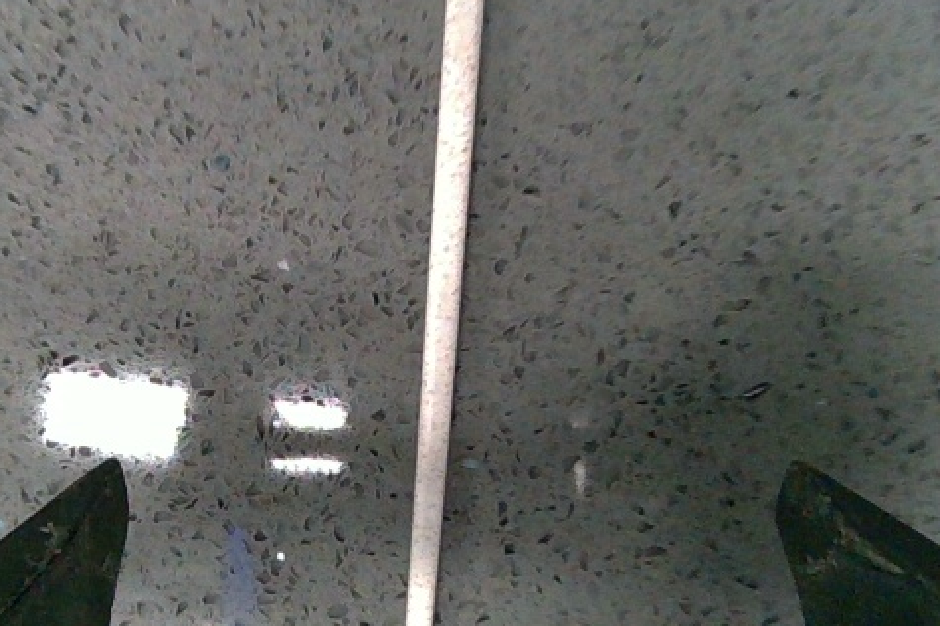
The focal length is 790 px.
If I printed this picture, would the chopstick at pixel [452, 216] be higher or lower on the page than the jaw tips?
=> higher
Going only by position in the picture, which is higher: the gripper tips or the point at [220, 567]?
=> the gripper tips
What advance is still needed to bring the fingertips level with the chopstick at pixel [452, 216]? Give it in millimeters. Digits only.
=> 50
